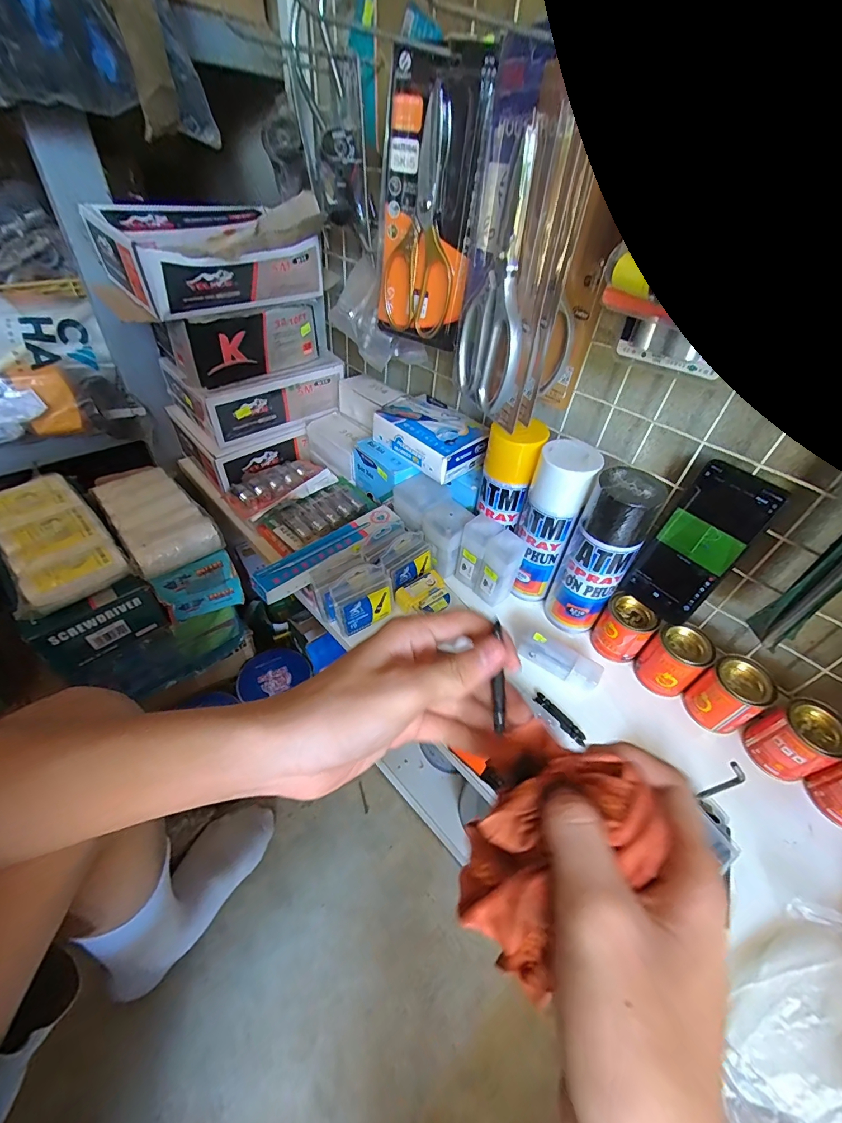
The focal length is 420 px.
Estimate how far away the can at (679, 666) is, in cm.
45.7
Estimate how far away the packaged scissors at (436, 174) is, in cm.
43.2
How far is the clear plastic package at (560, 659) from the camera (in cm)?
47.1
